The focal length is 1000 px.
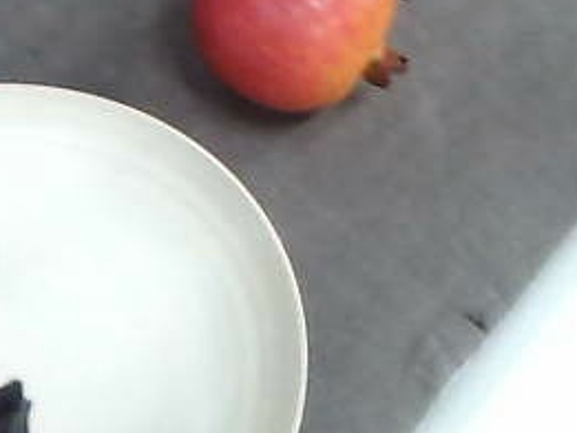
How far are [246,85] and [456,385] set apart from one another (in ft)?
0.458

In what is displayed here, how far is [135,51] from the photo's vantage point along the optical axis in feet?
1.387

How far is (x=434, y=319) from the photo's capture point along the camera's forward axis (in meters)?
0.387

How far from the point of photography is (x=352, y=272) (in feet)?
1.281

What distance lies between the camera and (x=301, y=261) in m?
0.390

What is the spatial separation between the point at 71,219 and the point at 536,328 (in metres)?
0.183

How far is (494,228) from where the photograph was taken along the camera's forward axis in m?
0.409

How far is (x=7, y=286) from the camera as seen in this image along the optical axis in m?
0.364

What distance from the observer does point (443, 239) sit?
403 millimetres

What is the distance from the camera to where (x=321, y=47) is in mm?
370

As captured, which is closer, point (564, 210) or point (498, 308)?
point (498, 308)

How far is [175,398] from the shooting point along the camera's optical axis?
0.353m

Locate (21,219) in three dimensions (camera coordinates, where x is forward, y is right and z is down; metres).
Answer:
(0.375, -0.097, 0.001)

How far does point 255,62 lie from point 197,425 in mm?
133

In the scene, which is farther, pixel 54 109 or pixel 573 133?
pixel 573 133

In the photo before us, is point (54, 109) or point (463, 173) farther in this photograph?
point (463, 173)

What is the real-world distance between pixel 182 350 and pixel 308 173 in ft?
0.302

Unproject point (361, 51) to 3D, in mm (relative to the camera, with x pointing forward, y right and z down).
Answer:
(380, 28, -63)

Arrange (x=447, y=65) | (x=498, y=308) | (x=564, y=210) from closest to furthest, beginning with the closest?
(x=498, y=308), (x=564, y=210), (x=447, y=65)

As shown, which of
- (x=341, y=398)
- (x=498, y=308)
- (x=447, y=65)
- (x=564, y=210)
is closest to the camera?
(x=341, y=398)

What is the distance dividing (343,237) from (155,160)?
0.079 m

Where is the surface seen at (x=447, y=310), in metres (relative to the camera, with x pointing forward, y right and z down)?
(0.389, 0.062, 0.037)

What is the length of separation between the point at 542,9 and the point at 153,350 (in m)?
0.248
